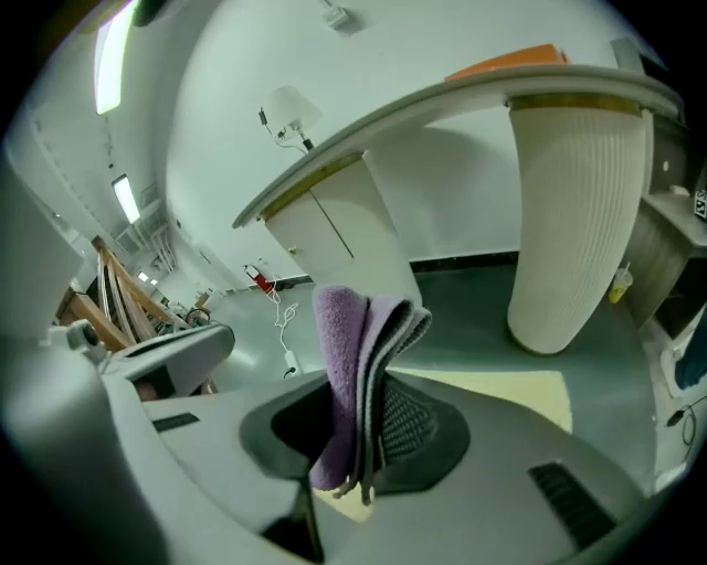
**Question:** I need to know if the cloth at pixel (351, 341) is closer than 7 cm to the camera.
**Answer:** no

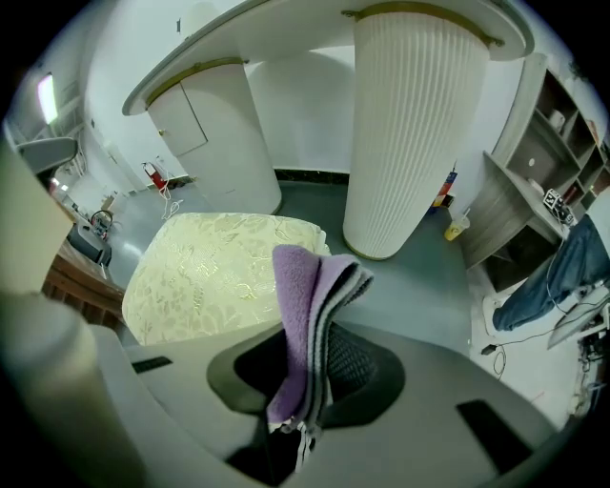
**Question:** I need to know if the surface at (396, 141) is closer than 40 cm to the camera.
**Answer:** yes

